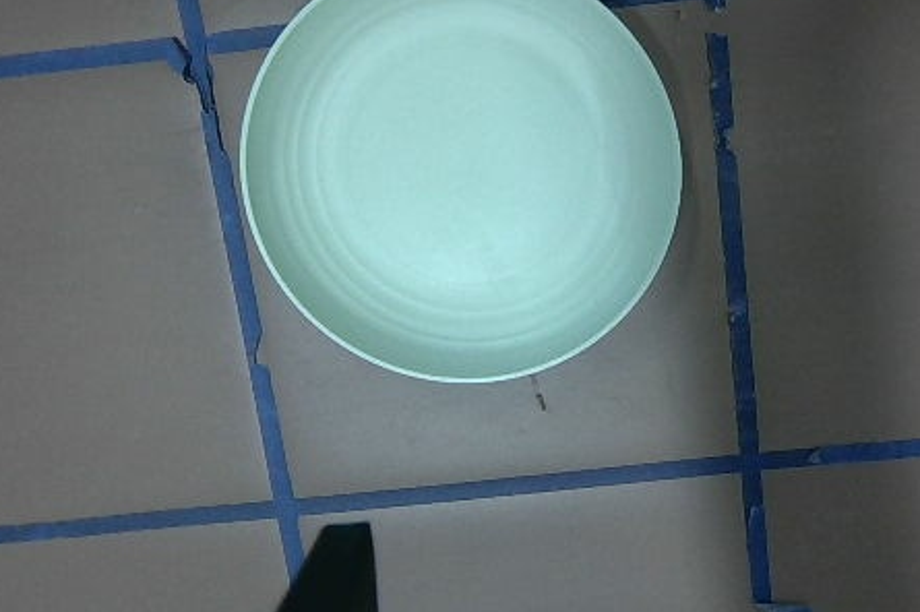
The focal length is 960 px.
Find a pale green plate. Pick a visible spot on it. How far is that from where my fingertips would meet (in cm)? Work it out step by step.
Where the fingertips would meet: at (660, 546), depth ≈ 16.0 cm
Pale green plate: at (464, 158), depth ≈ 45.9 cm
Ahead = object depth - fingertip depth = 45.9 - 16.0 = 29.9 cm
Right of the fingertips ≈ -7.1 cm
Down from the fingertips ≈ -7.9 cm
Straight-line distance = √(ahead² + right² + down²) = √(29.9² + (-7.1)² + (-7.9)²) = 31.7 cm
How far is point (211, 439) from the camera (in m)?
0.496
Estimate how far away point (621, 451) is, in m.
0.495
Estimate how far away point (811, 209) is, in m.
0.467
